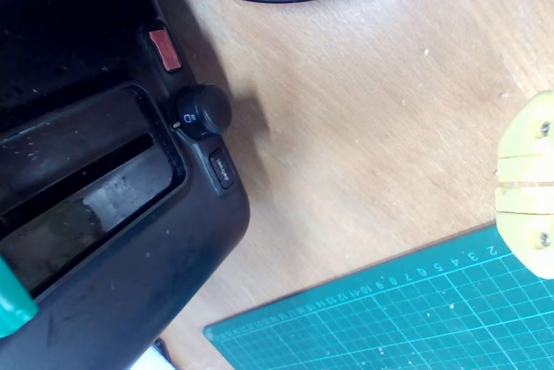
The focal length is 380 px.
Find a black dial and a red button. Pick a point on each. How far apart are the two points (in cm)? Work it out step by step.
Black dial: pixel (203, 110), depth: about 29.5 cm
Red button: pixel (165, 50), depth: about 30.5 cm
Difference across the image: about 5.9 cm
Depth difference = 30.5 - 29.5 = 1.0 cm
Total distance = sqrt(difference across the image^2 + depth difference^2) = sqrt(5.9^2 + 1.0^2) = 6.0 cm
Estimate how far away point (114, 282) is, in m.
0.238
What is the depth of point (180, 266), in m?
0.286
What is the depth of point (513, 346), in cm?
37.1
